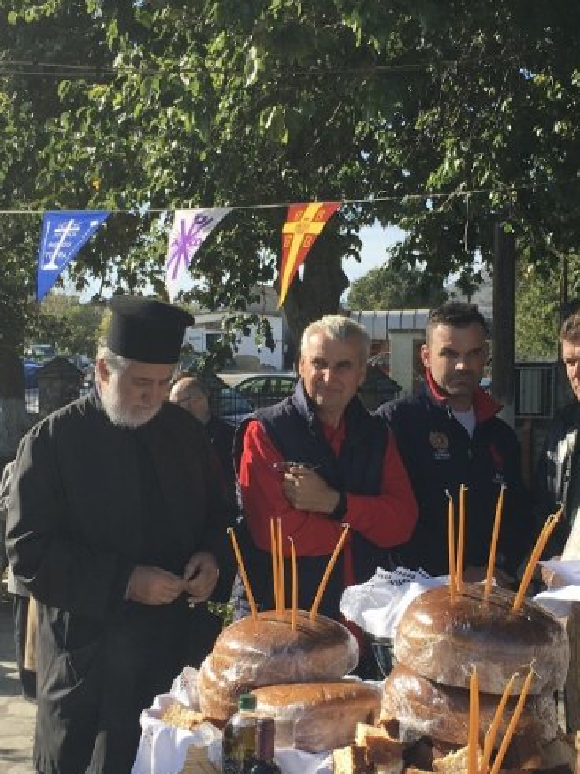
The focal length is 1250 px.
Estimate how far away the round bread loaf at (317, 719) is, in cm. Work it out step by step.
Opposite edges: (258, 711), (381, 697)
Physical span ≈ 27.2 cm
Span in pixels = √((381 − 258)² + (711 − 697)²) = 124 px
Depth = focal length × physical span ÷ span in pixels = 1250 × 27.2 ÷ 124 = 274.2 cm
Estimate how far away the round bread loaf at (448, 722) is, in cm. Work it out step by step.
Opposite edges: (380, 703), (559, 735)
Physical span ≈ 38.0 cm
Span in pixels = √((559 − 380)² + (735 − 703)²) = 182 px
Depth = focal length × physical span ÷ span in pixels = 1250 × 38.0 ÷ 182 = 261.0 cm
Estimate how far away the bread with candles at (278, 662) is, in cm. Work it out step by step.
Opposite edges: (198, 689), (353, 634)
Physical span ≈ 38.8 cm
Span in pixels = √((353 − 198)² + (689 − 634)²) = 164 px
Depth = focal length × physical span ÷ span in pixels = 1250 × 38.8 ÷ 164 = 295.7 cm
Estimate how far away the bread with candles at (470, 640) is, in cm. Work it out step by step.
Opposite edges: (392, 639), (569, 649)
Physical span ≈ 37.5 cm
Span in pixels = √((569 − 392)² + (649 − 639)²) = 177 px
Depth = focal length × physical span ÷ span in pixels = 1250 × 37.5 ÷ 177 = 264.8 cm
